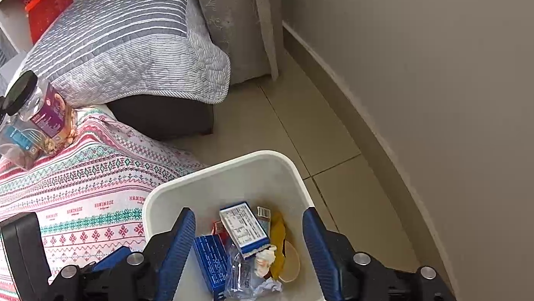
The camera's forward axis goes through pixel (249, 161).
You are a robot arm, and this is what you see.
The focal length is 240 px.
Operator: Where in 3D space is the yellow packet, relative to the camera? Use the camera axes x right, y up, z backward and give the answer in mm.
Robot: (55, -150, -425)
